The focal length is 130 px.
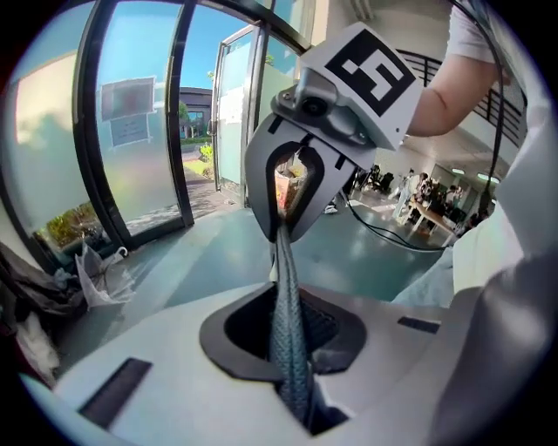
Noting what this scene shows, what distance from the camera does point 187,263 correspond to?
36.87 inches

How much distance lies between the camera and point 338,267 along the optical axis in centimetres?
118.7

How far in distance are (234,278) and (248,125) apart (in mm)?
1498

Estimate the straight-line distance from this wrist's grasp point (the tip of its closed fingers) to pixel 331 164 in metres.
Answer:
0.116

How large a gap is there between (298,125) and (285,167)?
1935mm

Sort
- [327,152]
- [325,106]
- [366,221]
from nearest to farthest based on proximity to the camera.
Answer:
[325,106] < [327,152] < [366,221]

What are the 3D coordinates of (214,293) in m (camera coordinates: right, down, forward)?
(-0.451, 0.495, 0.808)

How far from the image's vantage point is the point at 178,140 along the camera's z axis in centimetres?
81.9

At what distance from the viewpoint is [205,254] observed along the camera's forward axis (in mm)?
1049

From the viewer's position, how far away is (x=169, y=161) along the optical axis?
86.0 centimetres

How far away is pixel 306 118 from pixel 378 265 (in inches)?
68.54

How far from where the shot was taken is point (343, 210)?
2.226m

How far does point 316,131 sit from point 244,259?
112.4 centimetres

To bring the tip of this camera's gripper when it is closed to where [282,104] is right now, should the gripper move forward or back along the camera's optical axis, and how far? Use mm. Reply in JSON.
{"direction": "back", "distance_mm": 21}

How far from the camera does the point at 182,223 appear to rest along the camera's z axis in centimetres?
120.6

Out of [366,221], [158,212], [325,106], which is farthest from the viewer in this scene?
[366,221]

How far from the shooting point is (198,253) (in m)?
1.036

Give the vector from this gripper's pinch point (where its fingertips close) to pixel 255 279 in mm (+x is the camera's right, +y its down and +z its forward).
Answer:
(-183, 386, 859)

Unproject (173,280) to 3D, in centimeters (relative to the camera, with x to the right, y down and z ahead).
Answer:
(-78.5, 43.9, 79.1)

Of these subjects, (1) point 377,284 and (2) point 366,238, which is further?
(2) point 366,238

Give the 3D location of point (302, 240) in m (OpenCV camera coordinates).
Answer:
(0.258, 0.199, 1.419)

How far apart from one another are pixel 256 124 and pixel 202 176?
183.9 centimetres

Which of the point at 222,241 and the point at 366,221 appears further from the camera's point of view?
the point at 366,221

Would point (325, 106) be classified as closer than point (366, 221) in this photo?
Yes

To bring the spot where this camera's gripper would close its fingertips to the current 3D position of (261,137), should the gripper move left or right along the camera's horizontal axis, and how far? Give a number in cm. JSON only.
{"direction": "left", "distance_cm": 2.3}

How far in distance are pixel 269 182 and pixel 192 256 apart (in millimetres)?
1192

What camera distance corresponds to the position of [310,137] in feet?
0.353
